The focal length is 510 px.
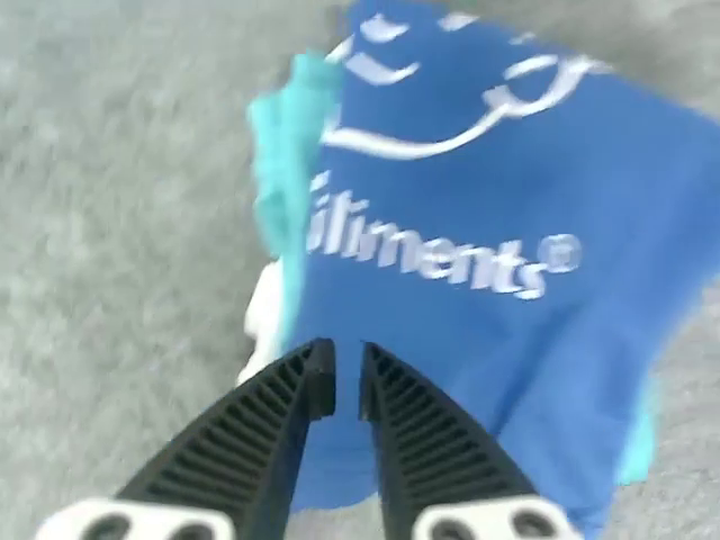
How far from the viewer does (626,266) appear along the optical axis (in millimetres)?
185

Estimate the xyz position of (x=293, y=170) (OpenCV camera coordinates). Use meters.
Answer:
(-0.026, -0.034, 0.172)

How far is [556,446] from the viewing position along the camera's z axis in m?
0.188

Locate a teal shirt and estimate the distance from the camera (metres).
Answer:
(281, 158), 0.173 metres

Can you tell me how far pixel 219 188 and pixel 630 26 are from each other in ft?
0.656

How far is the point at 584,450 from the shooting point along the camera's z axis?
188 mm

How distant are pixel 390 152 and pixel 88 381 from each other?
17.5cm

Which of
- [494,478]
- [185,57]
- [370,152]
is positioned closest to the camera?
[494,478]

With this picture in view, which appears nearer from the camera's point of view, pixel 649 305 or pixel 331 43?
pixel 649 305

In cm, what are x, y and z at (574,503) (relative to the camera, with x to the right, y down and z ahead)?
(7.5, 8.6, 18.7)

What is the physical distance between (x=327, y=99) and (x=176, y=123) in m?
0.088

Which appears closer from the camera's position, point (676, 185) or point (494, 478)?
point (494, 478)

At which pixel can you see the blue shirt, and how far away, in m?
(506,248), 0.181 m

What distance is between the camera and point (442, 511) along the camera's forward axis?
0.245 feet

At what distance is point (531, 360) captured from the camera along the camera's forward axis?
186 mm

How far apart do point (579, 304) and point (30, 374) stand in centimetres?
23.7

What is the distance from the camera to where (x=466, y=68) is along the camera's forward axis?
0.172 m

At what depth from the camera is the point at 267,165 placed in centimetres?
18.3

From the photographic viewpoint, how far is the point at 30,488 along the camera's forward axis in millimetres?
238
